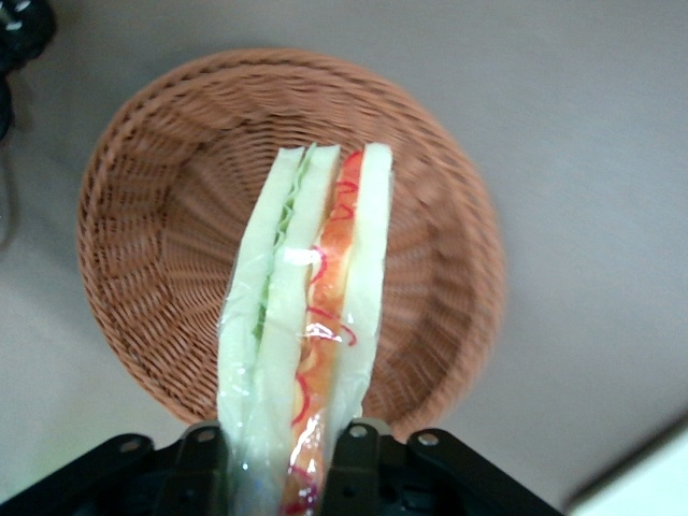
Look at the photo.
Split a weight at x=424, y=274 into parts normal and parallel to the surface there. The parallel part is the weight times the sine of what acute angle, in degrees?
3 deg
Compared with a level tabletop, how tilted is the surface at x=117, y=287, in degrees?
60 deg
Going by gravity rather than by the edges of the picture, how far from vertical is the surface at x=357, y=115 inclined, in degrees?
33 deg
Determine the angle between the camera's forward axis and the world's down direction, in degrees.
21 deg
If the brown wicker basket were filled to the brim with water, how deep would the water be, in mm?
46 millimetres
